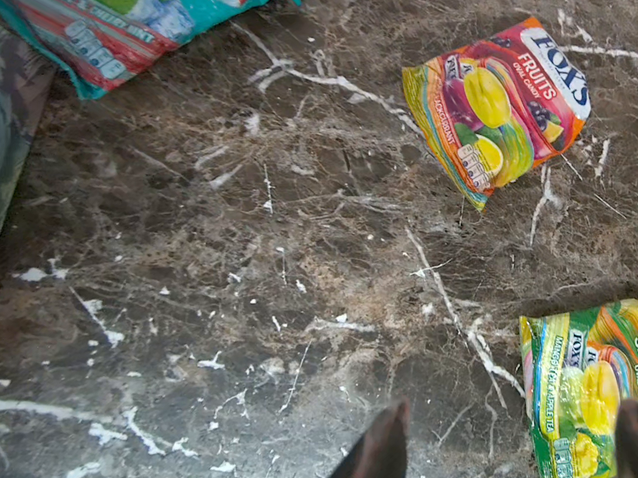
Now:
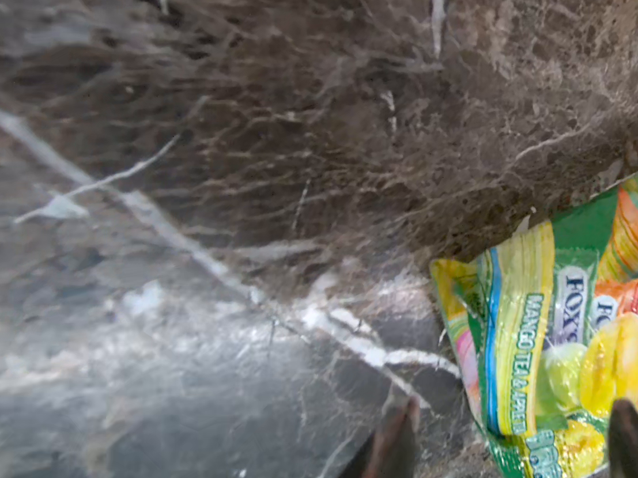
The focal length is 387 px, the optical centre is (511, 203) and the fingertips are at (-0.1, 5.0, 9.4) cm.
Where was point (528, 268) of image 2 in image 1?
[557, 325]
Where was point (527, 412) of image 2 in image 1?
[554, 411]
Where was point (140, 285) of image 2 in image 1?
[427, 303]
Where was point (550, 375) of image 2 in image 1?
[565, 385]
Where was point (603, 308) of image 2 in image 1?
[591, 354]
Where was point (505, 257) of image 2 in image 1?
[548, 319]
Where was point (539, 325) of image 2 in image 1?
[561, 353]
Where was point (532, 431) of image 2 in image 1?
[557, 432]
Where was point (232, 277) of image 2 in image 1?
[451, 309]
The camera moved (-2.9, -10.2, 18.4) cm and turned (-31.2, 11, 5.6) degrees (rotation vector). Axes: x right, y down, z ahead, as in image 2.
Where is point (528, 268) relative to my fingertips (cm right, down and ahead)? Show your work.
Same point in image 1: (557, 325)
Lens distortion: small, but non-square pixels can throw off triangulation
Estimated depth ≈ 12.3 cm
Right of the camera ≈ 0.6 cm
Down from the camera ≈ 1.9 cm
From the fingertips = (right, down, depth) - fingertips = (0.6, 1.9, 12.3) - (-0.1, 5.0, 9.4) = (0.7, -3.1, 2.9) cm
Between the fingers? no
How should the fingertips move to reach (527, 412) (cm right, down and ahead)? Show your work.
Same point in image 1: (554, 411)
Lens distortion: small
With the camera's turn undone = (554, 411) rotated by (31.2, -11, -5.6) degrees = (485, 181)
Disparity in y = 181 - 412 = -231 px
Pixels from centre = 181 - 203 = -22 px
Depth = (focal length · move down - pixels from centre · move ahead) / disparity = (387 · (-10.2) - (-22) · 18.4) / (-231) = (-3947.4 - (-404.8)) / (-231) = -3542.6 / (-231) = 15.3 cm
Right of the camera ≈ 0.6 cm
Down from the camera ≈ 7.7 cm
From the fingertips = (right, down, depth) - fingertips = (0.6, 7.7, 15.3) - (-0.1, 5.0, 9.4) = (0.7, 2.7, 5.9) cm
Between the fingers? no
